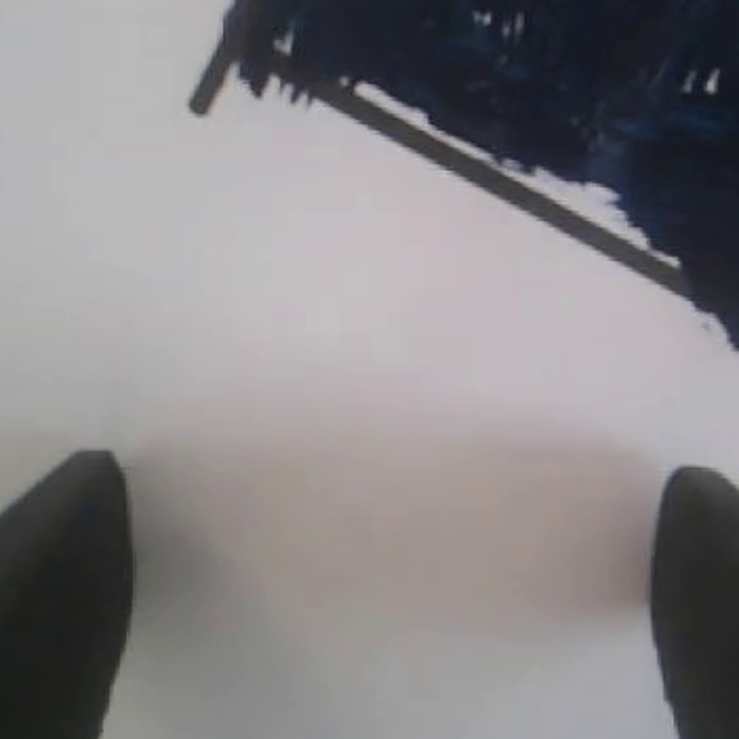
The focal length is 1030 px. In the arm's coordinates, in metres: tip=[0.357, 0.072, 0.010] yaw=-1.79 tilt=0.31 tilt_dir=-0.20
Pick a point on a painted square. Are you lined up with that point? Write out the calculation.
Painted square: pixel (617, 49)
Going straight down, the gripper lands at: (398, 570)
Offset right in the picture ~ 0.025 m
Offset up in the picture ~ 0.064 m
Picture right, in the arm's axes = (cos(yaw), sin(yaw)) = (cos(-1.79), sin(-1.79)) = (-0.217, -0.976)
Picture up, in the arm's axes = (-sin(yaw), cos(yaw)) = (0.976, -0.217)
Move = offset right * picture right + offset up * picture up = 0.025 * (-0.217, -0.976) + 0.064 * (0.976, -0.217) = (0.057, -0.038) m
Target = tip + move = (0.357, 0.072) + (0.057, -0.038) = (0.414, 0.034) m
Length of the move = sqrt(0.057**2 + (-0.038)**2) = 0.069 m
Lined up (within 0.02 m)? 0.069 >= 0.02, so no
